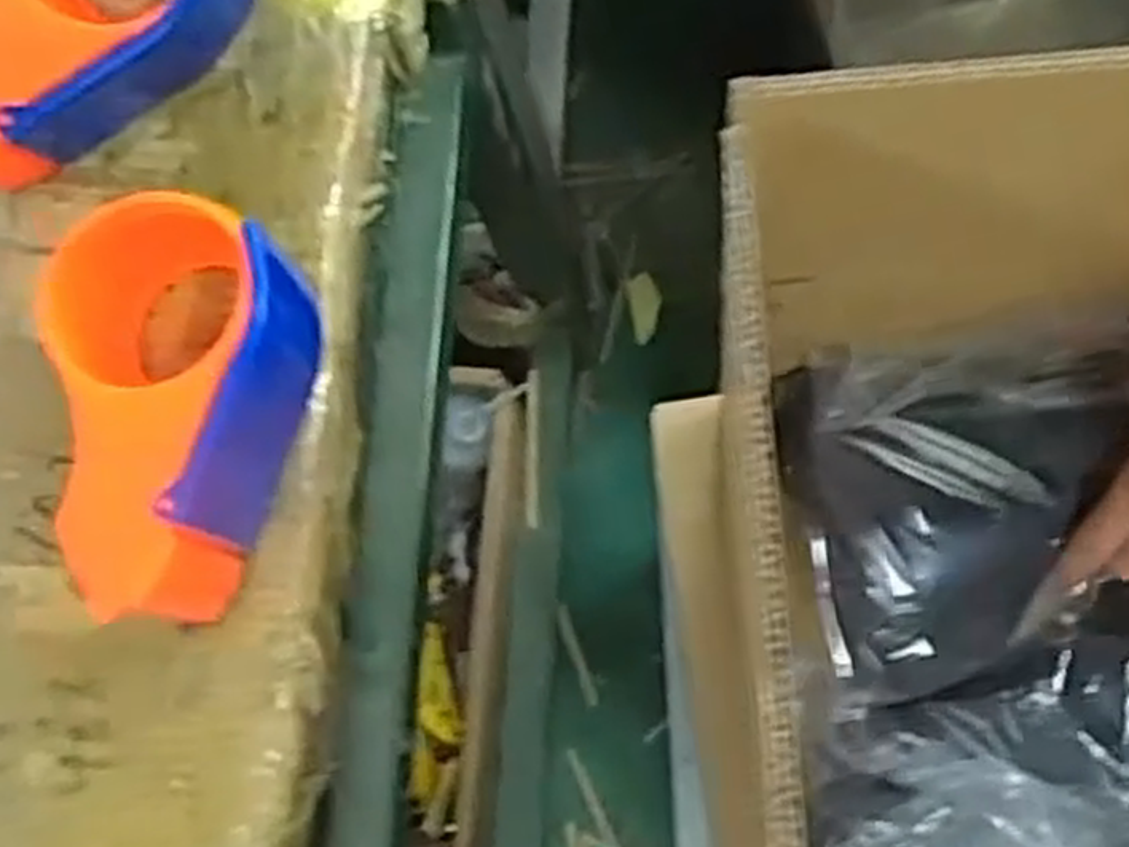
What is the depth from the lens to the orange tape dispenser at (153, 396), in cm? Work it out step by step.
Edge pixels: (178, 191), (178, 622)
Physical size parallel to the image plane ≈ 16.2 cm
Size in the image = 622 - 191 = 431 px
Focal length ≈ 1280 px
Depth = focal length * physical size / size in the image = 1280 * 16.2 / 431 = 48.1 cm
